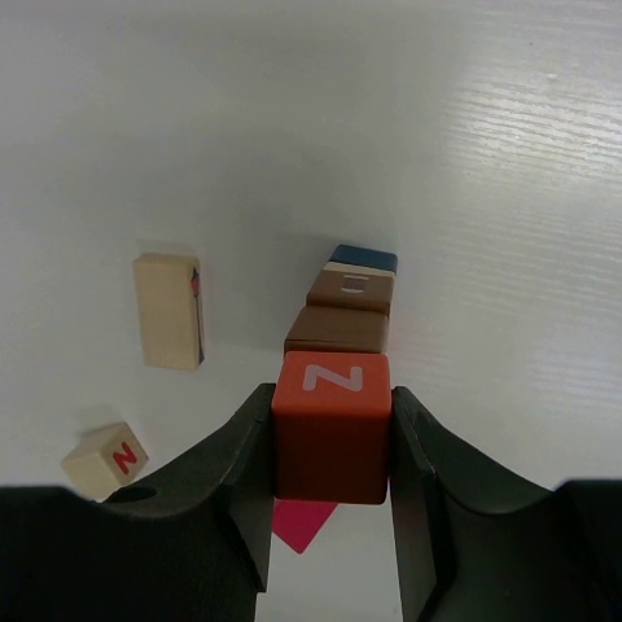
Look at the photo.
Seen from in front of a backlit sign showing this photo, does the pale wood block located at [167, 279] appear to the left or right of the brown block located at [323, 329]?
left
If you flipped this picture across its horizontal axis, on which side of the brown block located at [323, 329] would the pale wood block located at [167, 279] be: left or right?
left
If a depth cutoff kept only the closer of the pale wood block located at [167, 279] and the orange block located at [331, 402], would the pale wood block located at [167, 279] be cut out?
yes
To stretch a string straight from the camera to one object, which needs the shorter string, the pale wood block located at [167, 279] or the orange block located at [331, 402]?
the orange block
